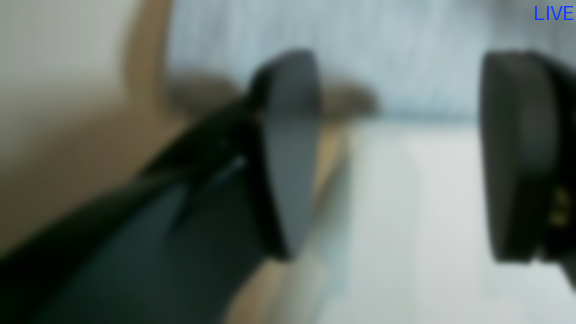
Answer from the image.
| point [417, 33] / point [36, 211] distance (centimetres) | 13.0 |
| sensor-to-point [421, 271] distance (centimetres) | 15.4 |
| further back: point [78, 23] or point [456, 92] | point [78, 23] |
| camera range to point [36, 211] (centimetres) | 17.6 |
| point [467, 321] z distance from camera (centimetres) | 15.0 |
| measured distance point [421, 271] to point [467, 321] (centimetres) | 2.1 |
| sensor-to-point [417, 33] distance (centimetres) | 15.8 |
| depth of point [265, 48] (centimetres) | 16.9 |
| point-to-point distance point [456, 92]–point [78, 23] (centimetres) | 12.6 |
